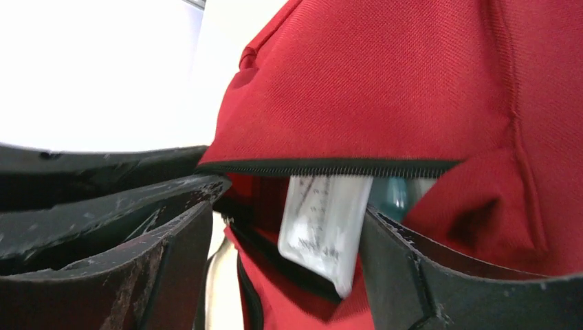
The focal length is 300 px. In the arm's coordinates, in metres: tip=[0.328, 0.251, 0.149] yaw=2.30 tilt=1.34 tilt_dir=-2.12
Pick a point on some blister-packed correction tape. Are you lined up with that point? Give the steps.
Blister-packed correction tape: at (326, 199)
Where the gripper would land if it went straight down: (299, 210)
Offset right in the picture ≈ 0.018 m
Offset up in the picture ≈ 0.002 m
Picture right, in the arm's axes = (cos(yaw), sin(yaw)) = (cos(2.30), sin(2.30)) = (-0.666, 0.746)
Picture up, in the arm's axes = (-sin(yaw), cos(yaw)) = (-0.746, -0.666)
Move = offset right × picture right + offset up × picture up = 0.018 × (-0.666, 0.746) + 0.002 × (-0.746, -0.666) = (-0.013, 0.012) m
Goal = tip + move = (0.328, 0.251) + (-0.013, 0.012) = (0.315, 0.263) m
Length of the move = √((-0.013)² + 0.012²) = 0.018 m
Lined up (within 0.02 m)? 0.018 < 0.02, so yes
